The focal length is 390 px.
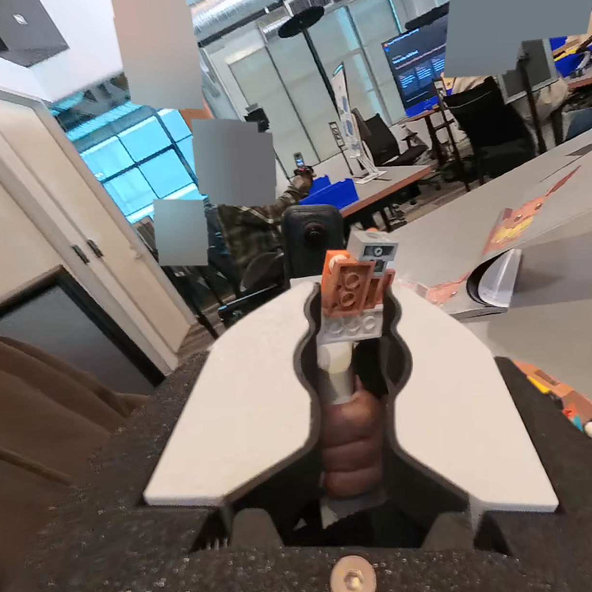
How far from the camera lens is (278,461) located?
0.07 m

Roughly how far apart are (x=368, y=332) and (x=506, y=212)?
308 millimetres

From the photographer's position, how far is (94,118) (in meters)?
4.93

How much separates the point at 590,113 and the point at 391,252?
2612 mm

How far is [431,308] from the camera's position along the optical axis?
0.11 metres

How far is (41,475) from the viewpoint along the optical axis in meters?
0.23

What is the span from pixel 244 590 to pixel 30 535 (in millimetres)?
205

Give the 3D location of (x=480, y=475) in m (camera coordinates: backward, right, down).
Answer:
(-0.062, 0.033, 0.032)

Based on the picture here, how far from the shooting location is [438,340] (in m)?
0.10

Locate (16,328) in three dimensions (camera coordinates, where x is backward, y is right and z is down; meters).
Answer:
(-0.648, -0.404, 0.053)

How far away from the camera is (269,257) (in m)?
0.64

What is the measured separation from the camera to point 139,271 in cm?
408.4

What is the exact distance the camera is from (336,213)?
11.10 inches

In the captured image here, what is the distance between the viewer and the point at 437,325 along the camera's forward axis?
10.1cm

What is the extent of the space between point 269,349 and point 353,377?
0.14 m

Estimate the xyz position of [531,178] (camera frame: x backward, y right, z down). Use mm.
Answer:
(-631, 420, -205)
